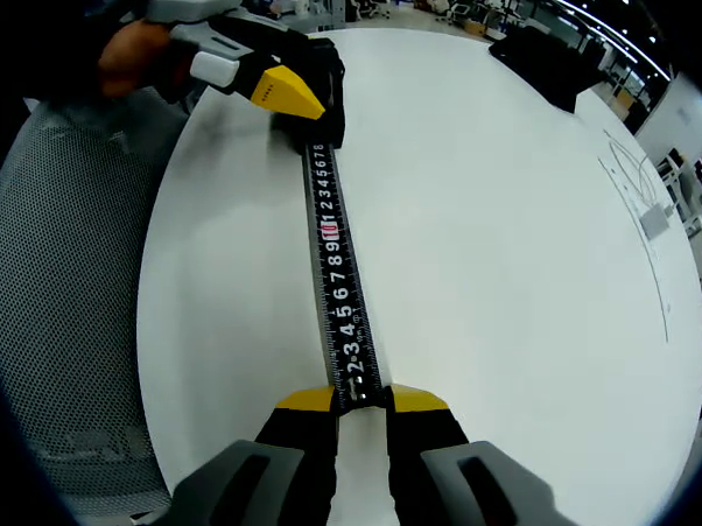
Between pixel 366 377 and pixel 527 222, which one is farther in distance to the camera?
pixel 527 222

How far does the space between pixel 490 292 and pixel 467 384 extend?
0.195ft

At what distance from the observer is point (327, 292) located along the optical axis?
0.129 meters

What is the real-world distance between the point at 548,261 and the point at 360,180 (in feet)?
0.518

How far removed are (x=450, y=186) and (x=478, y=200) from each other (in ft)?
0.079

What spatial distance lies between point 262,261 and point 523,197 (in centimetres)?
20.9

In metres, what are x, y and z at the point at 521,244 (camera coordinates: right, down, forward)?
(0.126, -0.015, 0.151)

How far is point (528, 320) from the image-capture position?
5.13 inches

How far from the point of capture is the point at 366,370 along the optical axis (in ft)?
0.367

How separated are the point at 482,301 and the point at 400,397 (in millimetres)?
84

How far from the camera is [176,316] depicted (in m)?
0.137

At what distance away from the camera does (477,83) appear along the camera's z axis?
0.249 metres

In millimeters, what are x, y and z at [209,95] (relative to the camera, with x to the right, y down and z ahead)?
(-208, -249, 256)

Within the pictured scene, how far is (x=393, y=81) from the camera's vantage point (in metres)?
0.237

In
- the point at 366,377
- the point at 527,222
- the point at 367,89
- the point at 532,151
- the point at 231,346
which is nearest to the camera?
the point at 366,377

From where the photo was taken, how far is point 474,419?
0.361ft

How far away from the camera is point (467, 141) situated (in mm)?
192

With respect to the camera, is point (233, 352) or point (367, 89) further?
point (367, 89)

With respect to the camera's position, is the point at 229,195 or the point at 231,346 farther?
the point at 229,195

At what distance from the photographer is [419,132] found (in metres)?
0.195

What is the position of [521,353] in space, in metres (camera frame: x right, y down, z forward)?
(0.109, 0.057, 0.122)

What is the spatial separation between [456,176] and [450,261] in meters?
0.075

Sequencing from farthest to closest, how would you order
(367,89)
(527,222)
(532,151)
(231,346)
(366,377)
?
(367,89), (532,151), (527,222), (231,346), (366,377)
